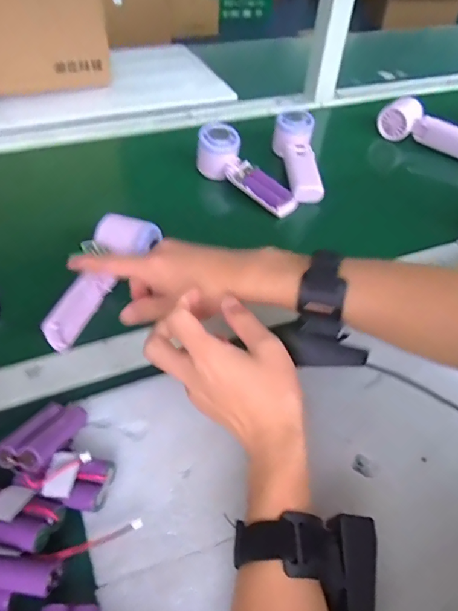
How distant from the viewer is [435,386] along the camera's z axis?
427 mm

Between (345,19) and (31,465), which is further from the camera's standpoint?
(345,19)

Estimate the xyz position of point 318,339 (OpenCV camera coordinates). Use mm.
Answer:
(71, 27, 365)

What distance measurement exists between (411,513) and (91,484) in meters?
0.24

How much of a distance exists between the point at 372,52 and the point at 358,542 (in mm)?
1403

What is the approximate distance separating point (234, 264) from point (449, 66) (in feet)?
4.12

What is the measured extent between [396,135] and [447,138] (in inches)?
3.03

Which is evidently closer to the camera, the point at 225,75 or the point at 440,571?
the point at 440,571

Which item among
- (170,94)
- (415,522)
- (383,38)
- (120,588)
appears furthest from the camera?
(383,38)

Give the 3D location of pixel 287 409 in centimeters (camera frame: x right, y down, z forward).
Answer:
(3.9, 7.0, 30.6)

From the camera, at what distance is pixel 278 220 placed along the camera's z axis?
59.6cm

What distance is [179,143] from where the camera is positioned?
0.70 meters

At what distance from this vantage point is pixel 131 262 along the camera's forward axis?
38.1 cm

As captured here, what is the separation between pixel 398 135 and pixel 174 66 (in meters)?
0.42

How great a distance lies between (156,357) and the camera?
1.111 ft

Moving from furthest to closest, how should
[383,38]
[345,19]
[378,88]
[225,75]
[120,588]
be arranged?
[383,38], [225,75], [378,88], [345,19], [120,588]

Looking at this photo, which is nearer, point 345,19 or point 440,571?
point 440,571

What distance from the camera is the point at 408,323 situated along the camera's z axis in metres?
0.34

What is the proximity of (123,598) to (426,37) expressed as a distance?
1.46 m

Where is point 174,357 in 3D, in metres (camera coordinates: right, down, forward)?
(-0.039, 0.038, 0.330)

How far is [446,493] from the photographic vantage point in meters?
0.35

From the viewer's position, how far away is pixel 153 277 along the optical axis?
377 mm

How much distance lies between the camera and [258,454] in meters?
0.30
